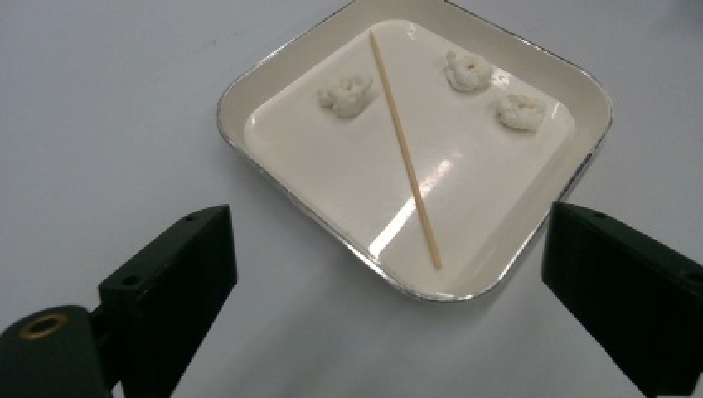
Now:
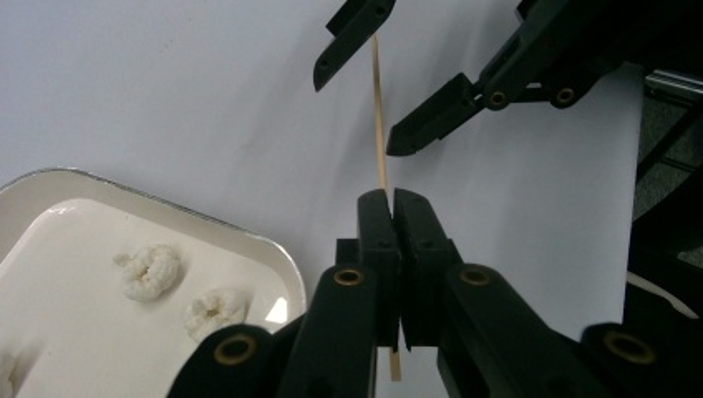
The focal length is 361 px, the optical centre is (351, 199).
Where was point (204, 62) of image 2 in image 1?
out of view
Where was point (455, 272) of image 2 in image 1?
on the gripper
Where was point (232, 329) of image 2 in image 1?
on the gripper
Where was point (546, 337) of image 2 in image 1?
on the gripper
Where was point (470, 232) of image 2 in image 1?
out of view
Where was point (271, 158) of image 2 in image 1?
[558, 39]
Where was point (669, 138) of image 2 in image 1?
out of view
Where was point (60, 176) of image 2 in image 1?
out of view
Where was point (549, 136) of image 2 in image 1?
out of view
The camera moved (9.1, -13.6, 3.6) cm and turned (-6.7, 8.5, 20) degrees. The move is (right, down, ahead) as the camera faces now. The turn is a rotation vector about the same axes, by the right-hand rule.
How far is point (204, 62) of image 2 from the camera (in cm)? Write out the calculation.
Match in image 1: out of view, so can't triangulate
Depth by eye ~ 20.9 cm
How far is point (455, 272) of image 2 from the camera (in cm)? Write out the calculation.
Match in image 1: it moves with the camera, so can't triangulate
Depth by eye ~ 6.9 cm
